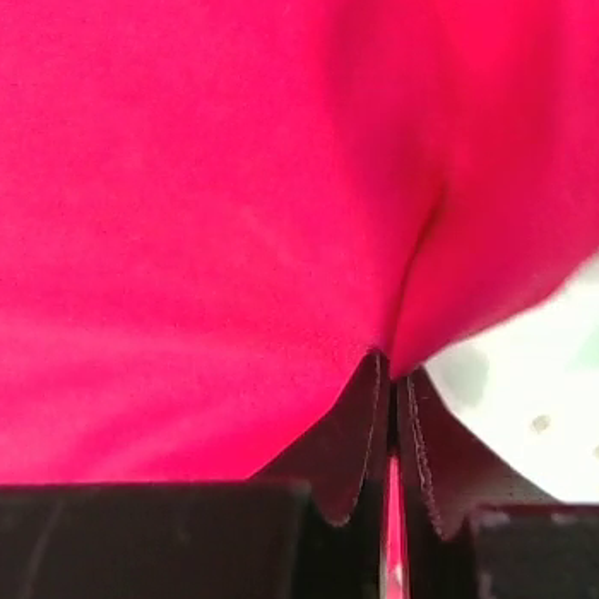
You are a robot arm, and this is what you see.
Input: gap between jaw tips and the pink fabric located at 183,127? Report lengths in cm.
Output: Approx. 6.7cm.
